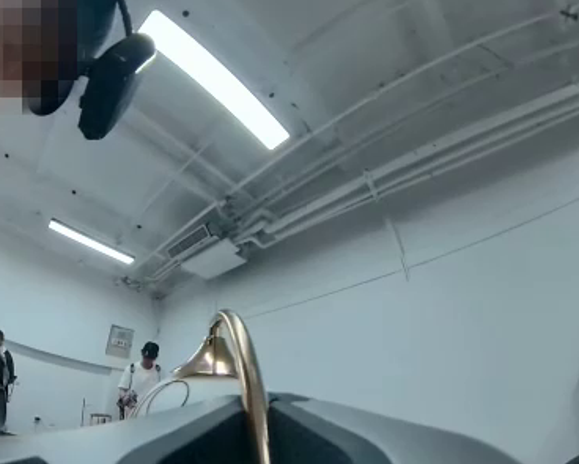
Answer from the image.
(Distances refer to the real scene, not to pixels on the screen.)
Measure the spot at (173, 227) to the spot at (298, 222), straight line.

about 1.83m

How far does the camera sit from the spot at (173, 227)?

about 3.06m

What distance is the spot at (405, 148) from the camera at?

about 2.36m

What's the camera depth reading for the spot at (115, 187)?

about 2.41m

